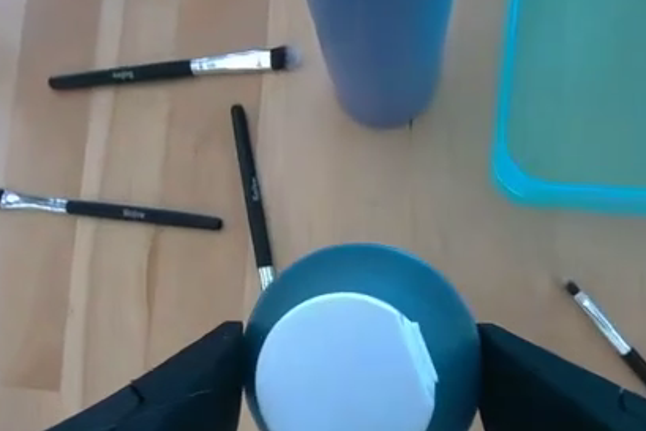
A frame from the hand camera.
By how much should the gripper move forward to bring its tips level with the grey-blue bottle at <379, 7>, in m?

0.059 metres.

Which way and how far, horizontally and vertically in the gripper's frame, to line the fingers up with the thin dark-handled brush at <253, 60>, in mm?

It's 39 millimetres left and 60 millimetres up in the gripper's frame.

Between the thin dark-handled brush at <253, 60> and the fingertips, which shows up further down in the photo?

In the photo, the fingertips appear further down.

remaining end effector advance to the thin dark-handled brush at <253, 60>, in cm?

Around 17.3 centimetres forward.

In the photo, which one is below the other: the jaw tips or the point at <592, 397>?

The point at <592, 397> appears below the jaw tips in the photo.

